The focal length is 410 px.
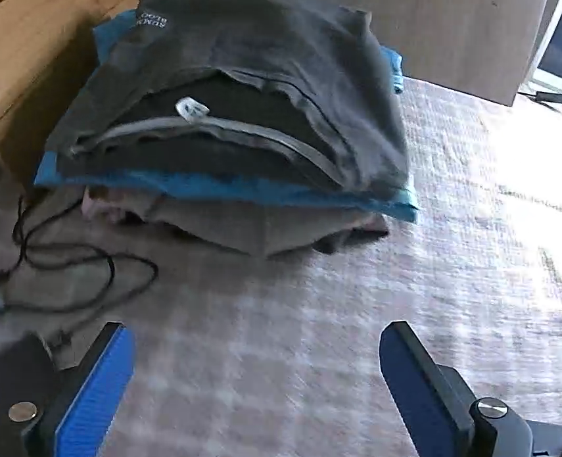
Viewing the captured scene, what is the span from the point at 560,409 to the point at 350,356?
0.682 ft

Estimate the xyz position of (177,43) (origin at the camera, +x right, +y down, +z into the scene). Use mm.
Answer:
(-80, -146, 288)

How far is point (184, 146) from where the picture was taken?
0.830 feet

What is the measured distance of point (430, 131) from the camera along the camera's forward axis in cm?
46.6

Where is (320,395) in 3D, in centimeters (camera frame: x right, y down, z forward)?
(2.9, 11.8, 26.7)

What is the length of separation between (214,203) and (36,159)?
0.198m

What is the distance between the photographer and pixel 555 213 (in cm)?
41.2

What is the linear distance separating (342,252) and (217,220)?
110mm

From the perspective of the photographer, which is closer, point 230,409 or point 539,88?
point 230,409

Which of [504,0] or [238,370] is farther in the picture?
[504,0]

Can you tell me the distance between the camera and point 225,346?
0.923 ft

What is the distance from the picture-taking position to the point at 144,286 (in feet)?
0.983

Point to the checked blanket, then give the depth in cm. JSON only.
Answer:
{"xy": [330, 299], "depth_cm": 31.5}

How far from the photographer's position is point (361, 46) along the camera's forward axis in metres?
0.313

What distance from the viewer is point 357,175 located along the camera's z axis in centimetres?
25.2

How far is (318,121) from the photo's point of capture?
25.8 centimetres

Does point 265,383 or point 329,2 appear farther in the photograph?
point 329,2

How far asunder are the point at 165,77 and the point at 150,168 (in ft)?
0.217
